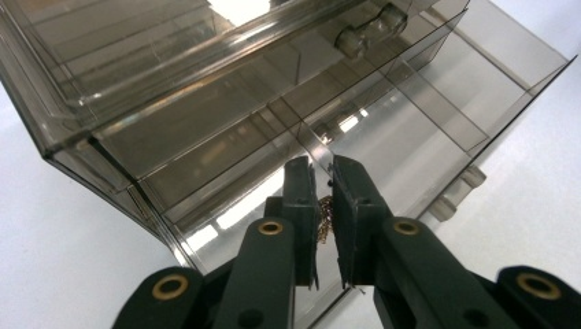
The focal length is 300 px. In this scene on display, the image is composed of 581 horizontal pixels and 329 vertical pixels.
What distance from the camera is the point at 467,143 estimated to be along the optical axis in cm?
20.9

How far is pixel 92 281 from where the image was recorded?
15.1cm

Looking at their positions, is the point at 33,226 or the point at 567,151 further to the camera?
the point at 567,151

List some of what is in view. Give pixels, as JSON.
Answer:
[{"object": "small gold chain", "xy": [325, 213]}]

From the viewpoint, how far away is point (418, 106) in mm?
220

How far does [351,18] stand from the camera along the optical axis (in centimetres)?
11.4

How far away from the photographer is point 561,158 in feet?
0.687

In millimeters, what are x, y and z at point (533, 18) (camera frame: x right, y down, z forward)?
(230, -138, 279)

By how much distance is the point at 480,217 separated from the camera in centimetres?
18.4

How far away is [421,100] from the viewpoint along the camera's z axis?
22.3 cm

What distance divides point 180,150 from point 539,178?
0.229 meters

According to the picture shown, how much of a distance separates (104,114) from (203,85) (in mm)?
28

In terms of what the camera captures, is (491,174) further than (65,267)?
Yes

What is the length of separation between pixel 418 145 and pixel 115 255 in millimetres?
197

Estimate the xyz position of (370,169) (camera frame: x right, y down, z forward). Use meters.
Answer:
(0.052, 0.003, 0.193)

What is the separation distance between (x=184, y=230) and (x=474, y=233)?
0.171 m

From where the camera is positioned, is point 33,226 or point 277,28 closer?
point 277,28

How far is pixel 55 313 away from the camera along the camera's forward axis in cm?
14.4
